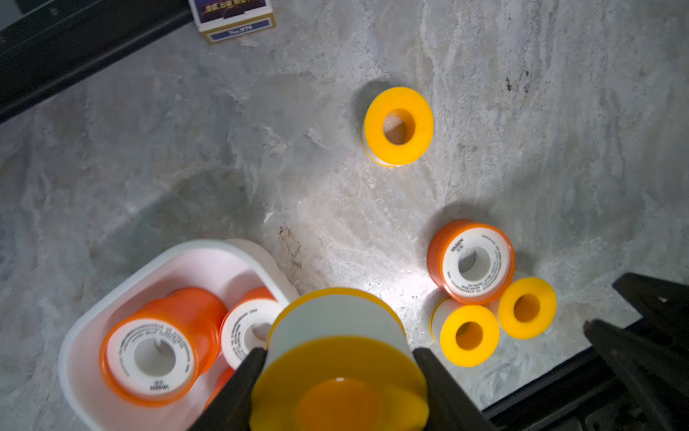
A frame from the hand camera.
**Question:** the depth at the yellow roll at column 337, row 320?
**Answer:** Roughly 7.3 centimeters.

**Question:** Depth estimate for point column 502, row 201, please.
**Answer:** Roughly 23.3 centimeters.

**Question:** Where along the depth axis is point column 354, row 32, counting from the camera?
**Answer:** Roughly 21.3 centimeters.

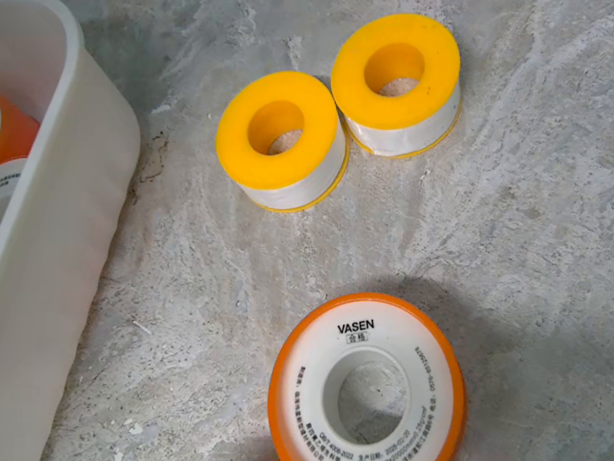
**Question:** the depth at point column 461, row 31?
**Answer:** Roughly 24.0 centimeters.

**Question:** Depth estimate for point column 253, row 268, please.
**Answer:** Roughly 22.4 centimeters.

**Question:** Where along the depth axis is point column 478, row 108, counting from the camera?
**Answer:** Roughly 22.1 centimeters.

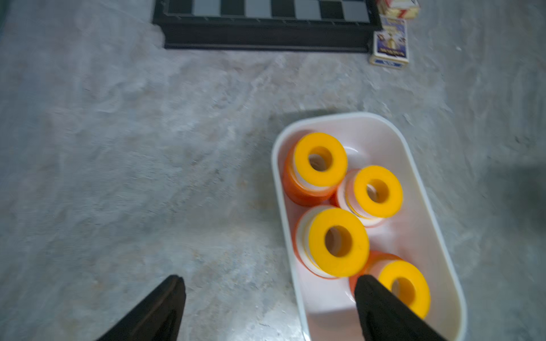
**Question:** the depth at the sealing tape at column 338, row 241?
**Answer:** Roughly 21.3 centimeters.

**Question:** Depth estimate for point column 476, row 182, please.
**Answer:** Roughly 28.9 centimeters.

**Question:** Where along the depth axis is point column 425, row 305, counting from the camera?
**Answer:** Roughly 20.1 centimeters.

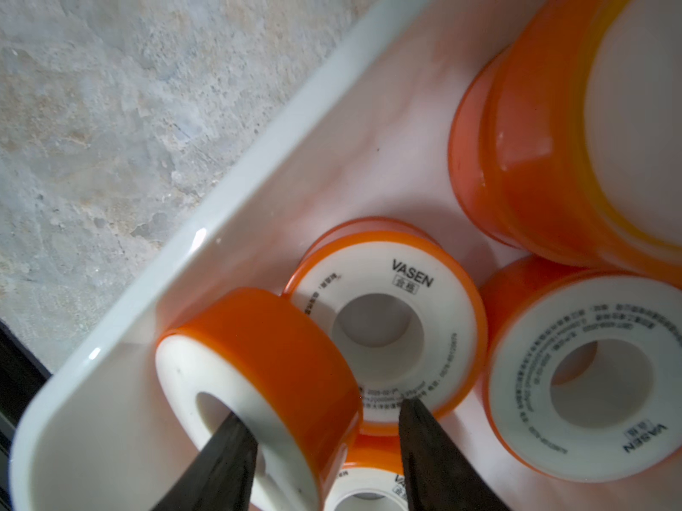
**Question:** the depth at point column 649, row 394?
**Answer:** Roughly 9.9 centimeters.

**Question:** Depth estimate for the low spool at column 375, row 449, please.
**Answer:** Roughly 10.7 centimeters.

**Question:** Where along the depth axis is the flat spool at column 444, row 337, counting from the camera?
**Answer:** Roughly 9.4 centimeters.

